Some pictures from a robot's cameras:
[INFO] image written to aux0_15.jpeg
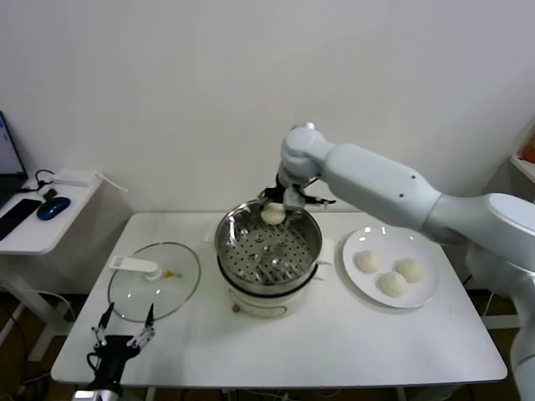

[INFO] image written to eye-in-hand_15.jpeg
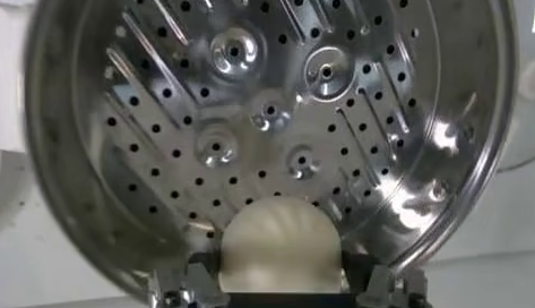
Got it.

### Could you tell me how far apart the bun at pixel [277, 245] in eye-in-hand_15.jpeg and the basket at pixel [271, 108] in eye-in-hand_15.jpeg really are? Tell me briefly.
roughly 0.126 m

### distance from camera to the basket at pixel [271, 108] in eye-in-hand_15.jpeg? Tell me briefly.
Around 0.290 m.

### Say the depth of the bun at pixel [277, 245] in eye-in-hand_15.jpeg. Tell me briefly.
Close to 0.195 m.

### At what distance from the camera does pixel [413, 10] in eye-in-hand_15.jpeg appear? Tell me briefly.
0.280 m or so.

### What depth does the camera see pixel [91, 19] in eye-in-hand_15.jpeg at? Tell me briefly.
Roughly 0.241 m from the viewpoint.

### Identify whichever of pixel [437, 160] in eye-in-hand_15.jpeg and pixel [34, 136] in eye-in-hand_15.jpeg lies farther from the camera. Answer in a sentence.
Pixel [437, 160] in eye-in-hand_15.jpeg is deeper.

